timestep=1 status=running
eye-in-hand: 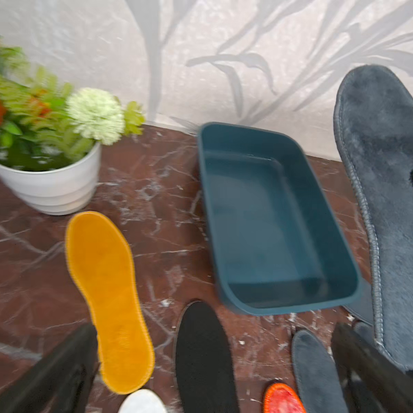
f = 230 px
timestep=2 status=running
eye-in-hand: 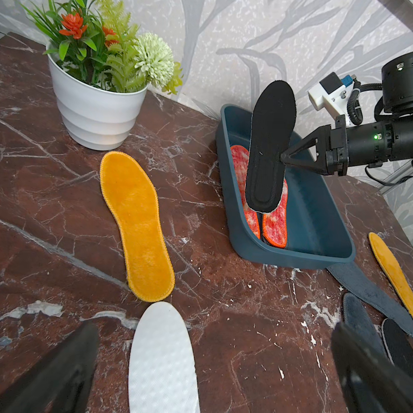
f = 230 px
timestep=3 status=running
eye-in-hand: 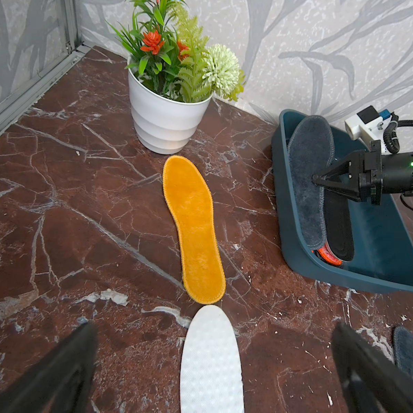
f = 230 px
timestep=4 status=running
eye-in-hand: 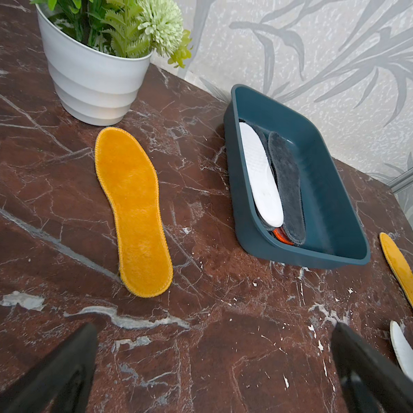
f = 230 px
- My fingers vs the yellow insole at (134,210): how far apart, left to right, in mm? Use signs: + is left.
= 105
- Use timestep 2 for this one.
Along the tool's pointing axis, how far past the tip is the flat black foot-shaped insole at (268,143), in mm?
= 320
